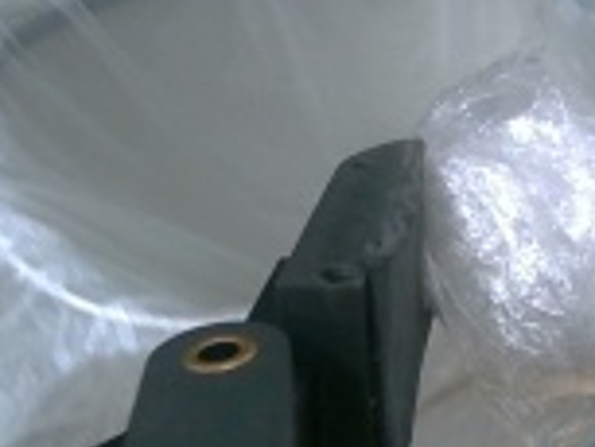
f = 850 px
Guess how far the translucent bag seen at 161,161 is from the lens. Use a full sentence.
In camera coordinates, the translucent bag seen at 161,161 has a depth of 0.311 m.

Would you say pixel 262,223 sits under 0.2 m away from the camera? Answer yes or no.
No.

